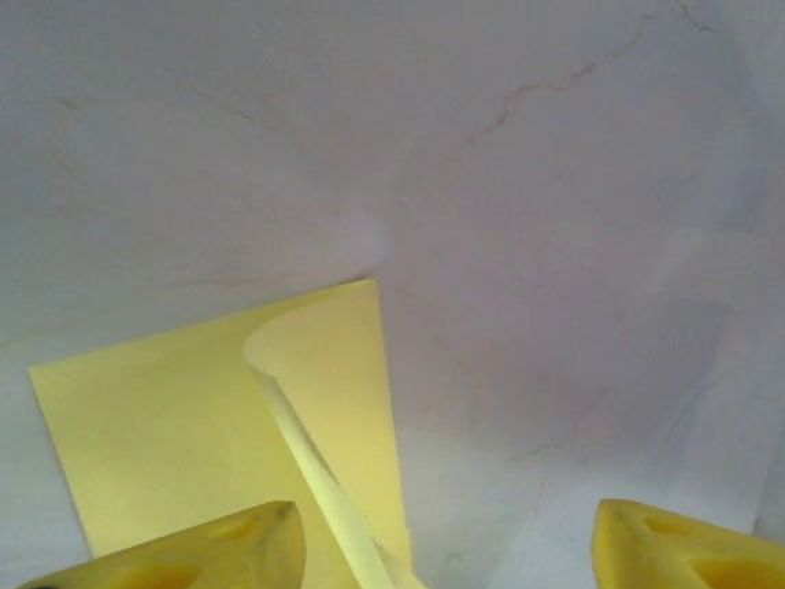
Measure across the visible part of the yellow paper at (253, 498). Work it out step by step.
Real size ~ 9.9 cm
Edge pixels: (89, 542), (396, 461)
Size in pixels = sqrt((396 - 89)**2 + (542 - 461)**2) = 318 px
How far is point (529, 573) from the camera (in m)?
0.286
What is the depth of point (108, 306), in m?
0.130
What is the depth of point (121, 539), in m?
0.142
